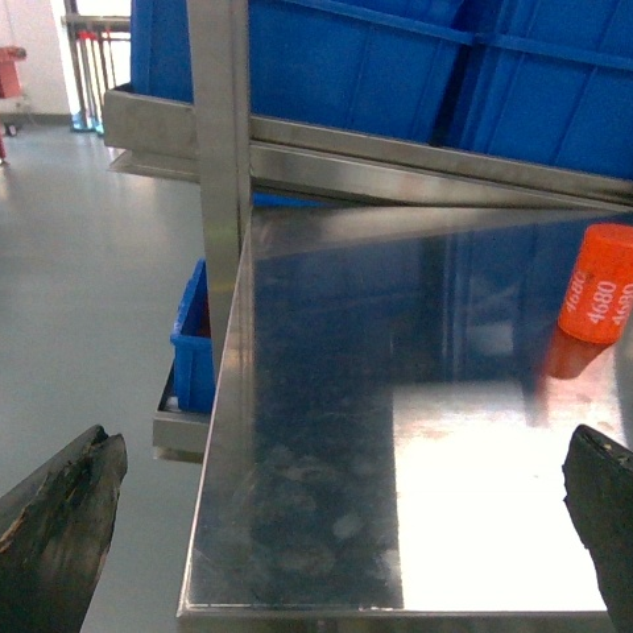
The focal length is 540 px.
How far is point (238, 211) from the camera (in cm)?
70.7
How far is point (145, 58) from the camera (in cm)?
72.3
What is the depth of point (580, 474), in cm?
9.6
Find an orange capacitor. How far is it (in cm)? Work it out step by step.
Pixel: (617, 251)
Edges: (586, 341), (625, 226)
Apparent span = sqrt((625 - 586)^2 + (341 - 226)^2) = 121 px
True span: about 9.1 cm
Distance from the camera = focal length * true span / apparent span = 540 * 9.1 / 121 = 40.6 cm
